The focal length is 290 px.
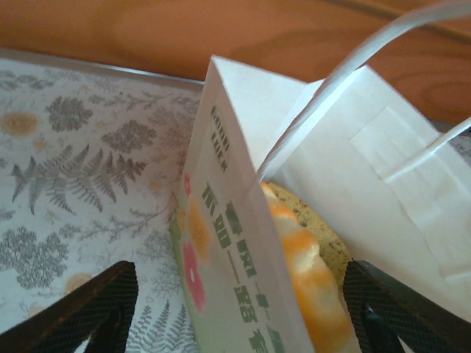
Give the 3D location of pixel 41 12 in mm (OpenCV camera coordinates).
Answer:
(-277, -233, 404)

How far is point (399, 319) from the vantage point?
0.211 feet

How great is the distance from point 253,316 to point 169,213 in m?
0.245

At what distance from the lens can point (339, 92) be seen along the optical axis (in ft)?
0.664

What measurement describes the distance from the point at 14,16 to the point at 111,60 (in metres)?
0.134

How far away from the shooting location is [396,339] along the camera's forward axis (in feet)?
0.254

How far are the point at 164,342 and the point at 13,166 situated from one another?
0.899 ft

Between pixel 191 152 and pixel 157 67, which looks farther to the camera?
pixel 157 67

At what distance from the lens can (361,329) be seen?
8.3cm

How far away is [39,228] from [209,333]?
0.227 meters

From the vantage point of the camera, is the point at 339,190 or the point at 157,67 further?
the point at 157,67

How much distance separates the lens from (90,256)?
32.3 centimetres

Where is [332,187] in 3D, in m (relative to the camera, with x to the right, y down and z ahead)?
(0.083, 0.010, 0.246)

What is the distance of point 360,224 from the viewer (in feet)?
0.758

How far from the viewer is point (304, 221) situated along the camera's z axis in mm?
244

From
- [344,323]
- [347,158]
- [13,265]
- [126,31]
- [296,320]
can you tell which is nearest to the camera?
[296,320]

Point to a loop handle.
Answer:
[368, 48]

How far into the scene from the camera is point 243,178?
5.45 inches
